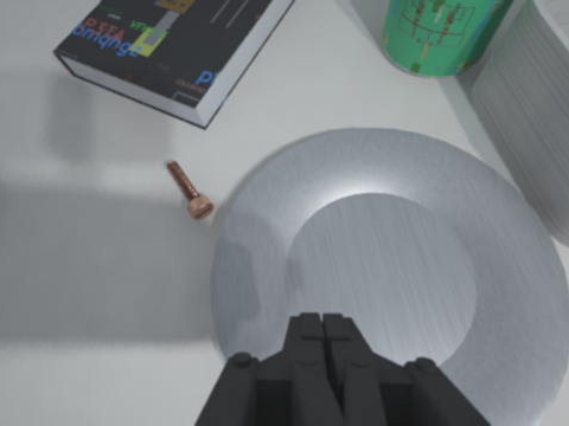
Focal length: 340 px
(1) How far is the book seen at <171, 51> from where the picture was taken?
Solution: Around 23.9 centimeters
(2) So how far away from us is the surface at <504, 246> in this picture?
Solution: Around 18.4 centimeters
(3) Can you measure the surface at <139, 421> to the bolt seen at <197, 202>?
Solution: Around 11.9 centimeters
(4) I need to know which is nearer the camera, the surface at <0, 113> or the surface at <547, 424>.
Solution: The surface at <547, 424>
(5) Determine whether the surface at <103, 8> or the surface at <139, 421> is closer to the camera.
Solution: The surface at <139, 421>
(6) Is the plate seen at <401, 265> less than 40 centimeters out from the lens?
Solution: Yes
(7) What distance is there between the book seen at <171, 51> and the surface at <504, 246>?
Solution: Around 24.5 centimeters
